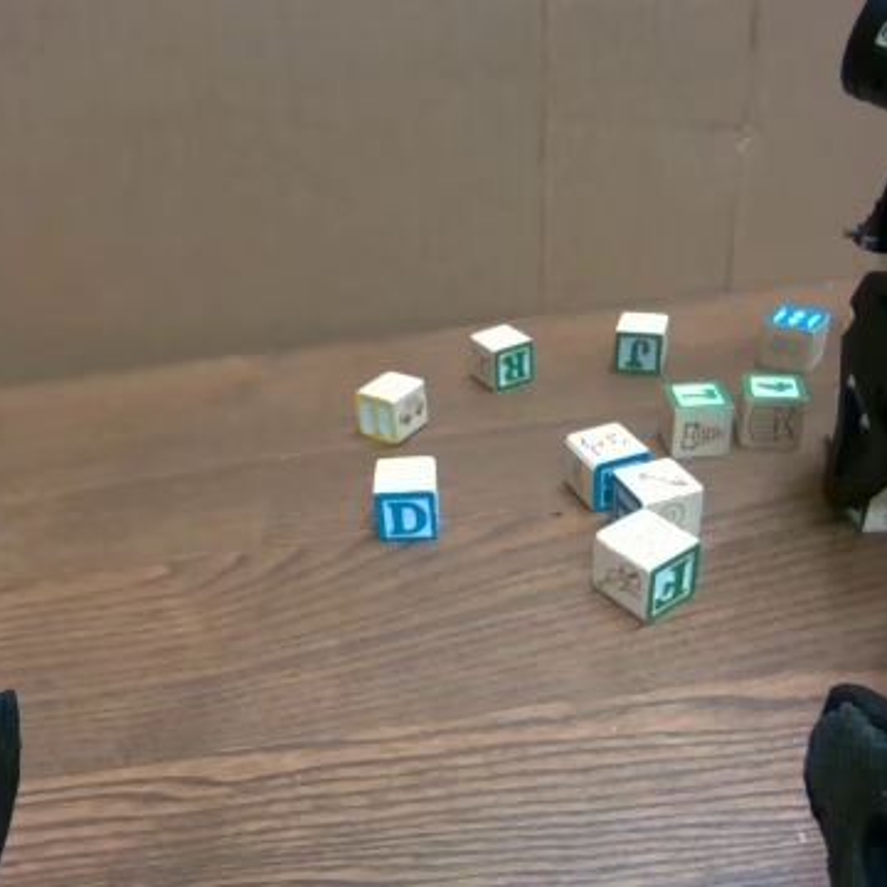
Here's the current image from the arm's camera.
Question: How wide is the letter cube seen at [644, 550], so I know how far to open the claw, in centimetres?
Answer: I'd estimate 4.7 cm.

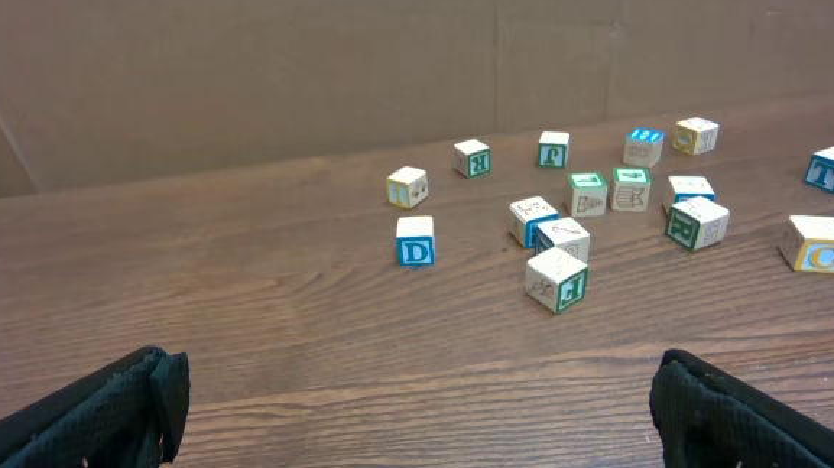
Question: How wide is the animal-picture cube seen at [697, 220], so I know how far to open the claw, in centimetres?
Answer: I'd estimate 4.3 cm.

